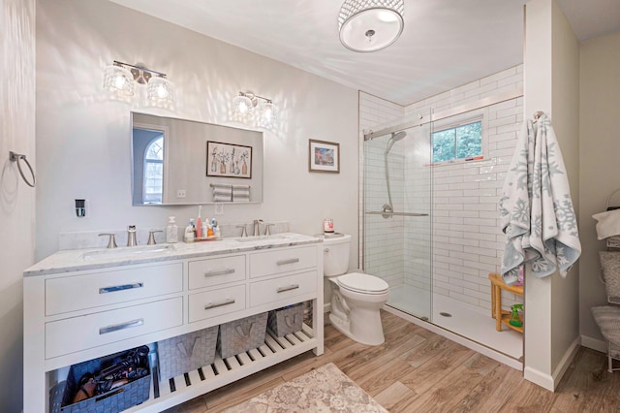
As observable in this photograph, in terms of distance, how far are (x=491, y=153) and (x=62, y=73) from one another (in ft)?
11.6

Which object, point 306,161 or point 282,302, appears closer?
point 282,302

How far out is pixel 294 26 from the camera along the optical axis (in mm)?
1886

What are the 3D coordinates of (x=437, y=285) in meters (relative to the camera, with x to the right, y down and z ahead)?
(1.55, 0.96, 3.07)

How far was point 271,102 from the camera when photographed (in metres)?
2.29

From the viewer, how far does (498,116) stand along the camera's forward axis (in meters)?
2.56

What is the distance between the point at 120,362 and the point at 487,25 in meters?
3.35

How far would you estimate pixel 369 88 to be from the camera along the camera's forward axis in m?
2.89

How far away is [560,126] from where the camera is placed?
1718 millimetres

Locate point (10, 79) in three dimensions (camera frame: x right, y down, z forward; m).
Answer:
(-1.39, -0.59, 1.17)

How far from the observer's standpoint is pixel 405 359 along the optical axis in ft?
6.37

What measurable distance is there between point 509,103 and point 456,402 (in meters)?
2.64

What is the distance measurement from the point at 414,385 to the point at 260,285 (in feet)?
3.97

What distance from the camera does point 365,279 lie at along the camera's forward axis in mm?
2324

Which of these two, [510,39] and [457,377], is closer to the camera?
[457,377]

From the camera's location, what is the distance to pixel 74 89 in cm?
155

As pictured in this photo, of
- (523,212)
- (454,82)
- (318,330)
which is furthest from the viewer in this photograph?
(454,82)

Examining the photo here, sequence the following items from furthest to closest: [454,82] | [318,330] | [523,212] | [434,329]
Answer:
[454,82]
[434,329]
[318,330]
[523,212]

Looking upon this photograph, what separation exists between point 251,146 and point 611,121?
2.86m

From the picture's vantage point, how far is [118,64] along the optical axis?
1.63 metres

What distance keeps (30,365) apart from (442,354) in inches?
97.0

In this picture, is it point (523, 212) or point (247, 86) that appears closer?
point (523, 212)

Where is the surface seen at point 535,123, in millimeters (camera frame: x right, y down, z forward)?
(1446, -532, 1620)
